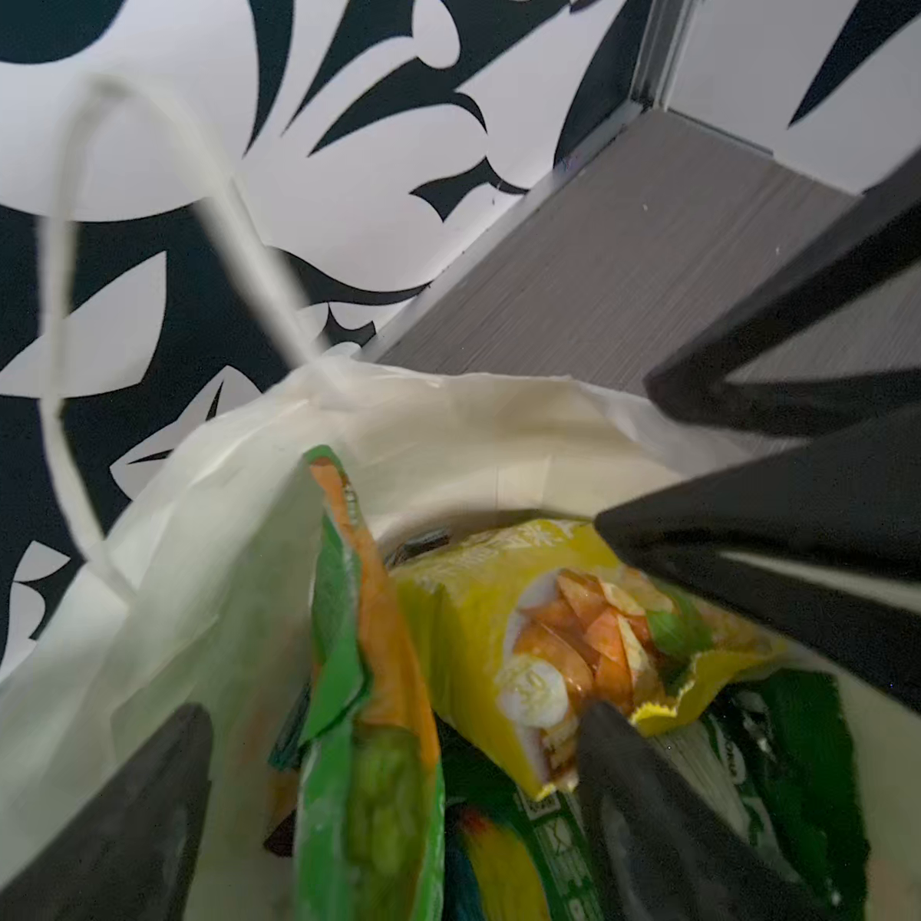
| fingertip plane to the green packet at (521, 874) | 3.0 cm |
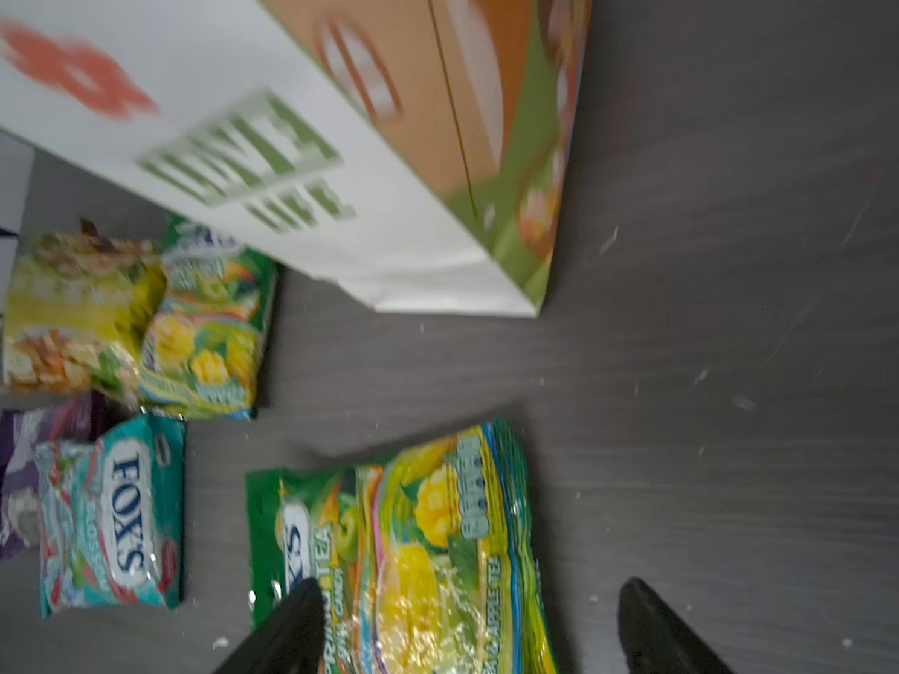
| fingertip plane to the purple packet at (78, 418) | 24.0 cm |
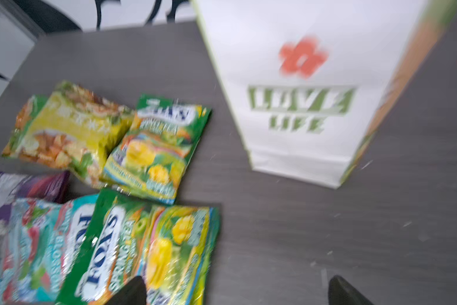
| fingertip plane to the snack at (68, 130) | 22.1 cm |
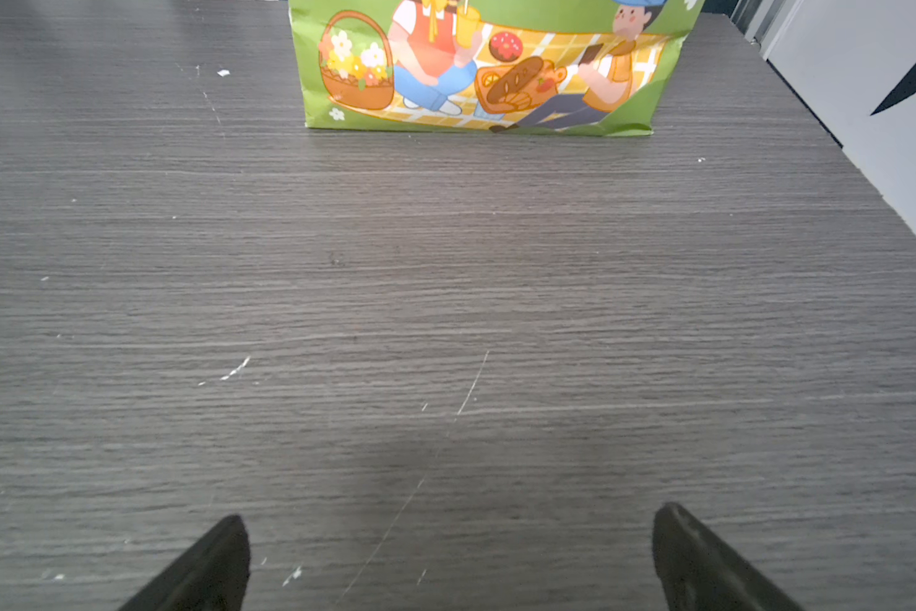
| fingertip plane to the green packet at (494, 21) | 16.9 cm |
